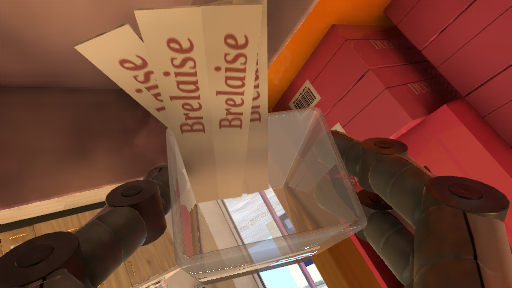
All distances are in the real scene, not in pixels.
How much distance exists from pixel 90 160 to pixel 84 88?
2.00 inches

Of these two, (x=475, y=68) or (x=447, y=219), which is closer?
(x=447, y=219)

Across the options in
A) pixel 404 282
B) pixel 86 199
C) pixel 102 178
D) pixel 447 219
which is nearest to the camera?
pixel 447 219

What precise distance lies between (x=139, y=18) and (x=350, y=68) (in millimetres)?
213

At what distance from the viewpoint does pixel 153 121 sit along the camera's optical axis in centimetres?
18.2

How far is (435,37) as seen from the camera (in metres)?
0.240

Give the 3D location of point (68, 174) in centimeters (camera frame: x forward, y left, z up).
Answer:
(13.7, 9.2, -1.5)

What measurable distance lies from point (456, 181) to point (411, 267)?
0.093ft

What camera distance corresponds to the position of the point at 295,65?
0.907 ft

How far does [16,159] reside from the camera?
0.128 meters

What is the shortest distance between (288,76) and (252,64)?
8.59 inches

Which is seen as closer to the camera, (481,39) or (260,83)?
(260,83)

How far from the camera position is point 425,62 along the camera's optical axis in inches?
11.24

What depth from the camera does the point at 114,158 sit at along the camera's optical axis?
15.4 centimetres

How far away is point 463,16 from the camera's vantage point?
0.221 m

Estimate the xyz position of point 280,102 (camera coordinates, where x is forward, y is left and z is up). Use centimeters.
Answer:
(32.1, -2.8, 4.8)

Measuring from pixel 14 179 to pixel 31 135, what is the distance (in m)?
0.025

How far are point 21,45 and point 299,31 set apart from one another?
185 mm

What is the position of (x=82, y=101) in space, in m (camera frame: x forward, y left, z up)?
(0.163, 0.102, 0.025)

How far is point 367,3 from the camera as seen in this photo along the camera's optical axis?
0.246m

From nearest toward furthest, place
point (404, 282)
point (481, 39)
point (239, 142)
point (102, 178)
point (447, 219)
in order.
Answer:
point (447, 219) → point (404, 282) → point (239, 142) → point (102, 178) → point (481, 39)

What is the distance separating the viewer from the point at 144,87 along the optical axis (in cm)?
7.9
